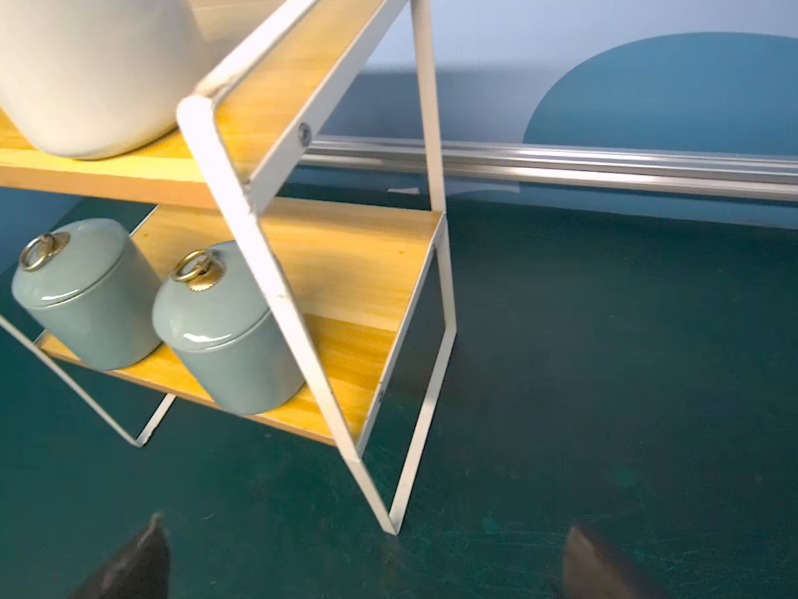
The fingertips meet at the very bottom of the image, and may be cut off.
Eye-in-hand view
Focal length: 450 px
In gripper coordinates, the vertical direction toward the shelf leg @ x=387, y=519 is down.
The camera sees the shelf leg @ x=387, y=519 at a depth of 358 millimetres.
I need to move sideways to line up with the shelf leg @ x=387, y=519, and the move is 21 millimetres right.
